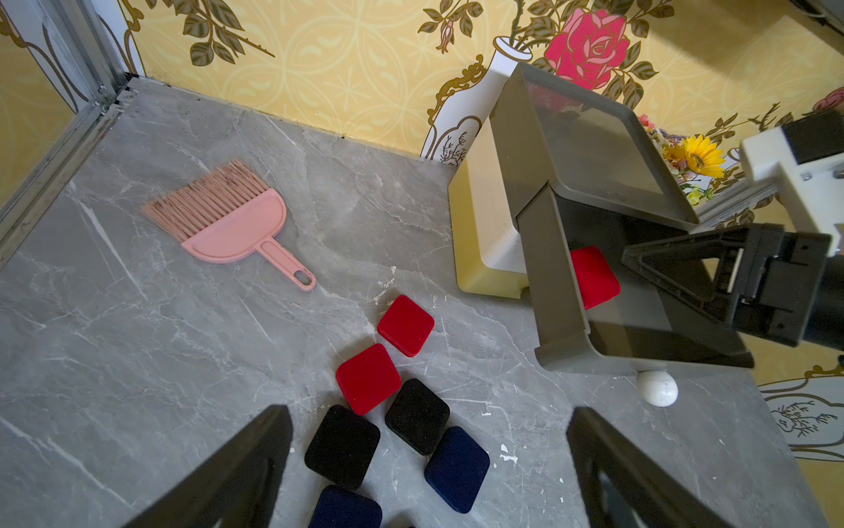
Told to pick the object farther right in the photo, which should the robot choose: the chest or the white knob? Answer: the white knob
If a divider were set up midway between the chest and the white knob, which compartment would the chest end up in, from the camera's view: left or right? Answer: left
